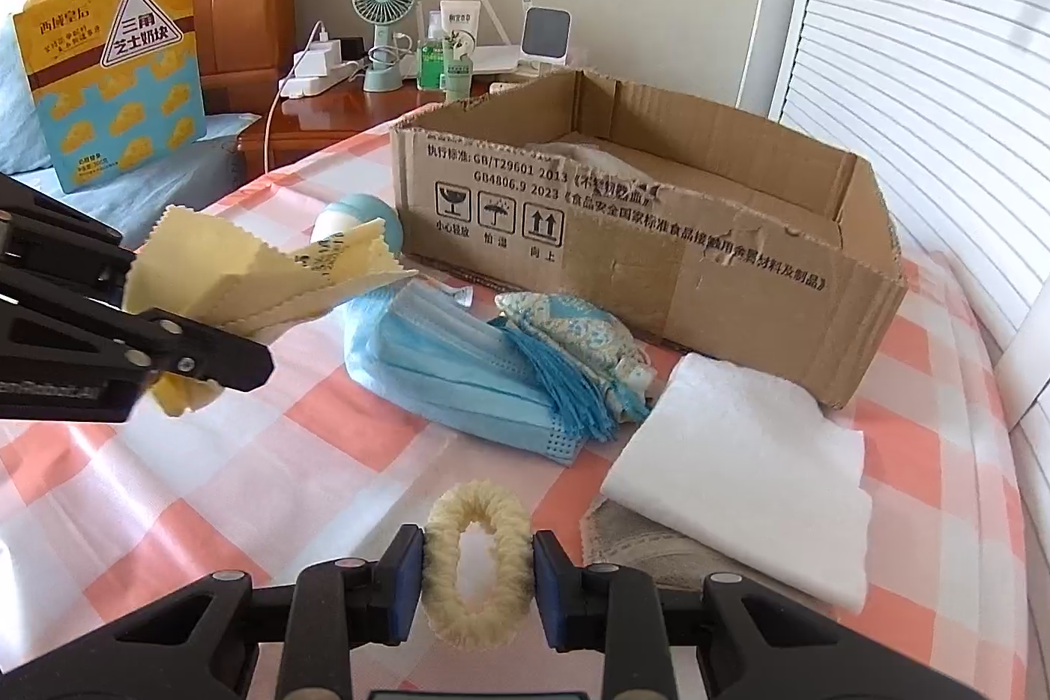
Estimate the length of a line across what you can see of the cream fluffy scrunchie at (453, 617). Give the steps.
Real span ≈ 4.2 cm
Opposite edges: (474, 648), (483, 481)
Apparent span = √((483 − 474)² + (648 − 481)²) = 167 px
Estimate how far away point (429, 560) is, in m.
0.130
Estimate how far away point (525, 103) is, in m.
0.353
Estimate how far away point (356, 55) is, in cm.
80.1
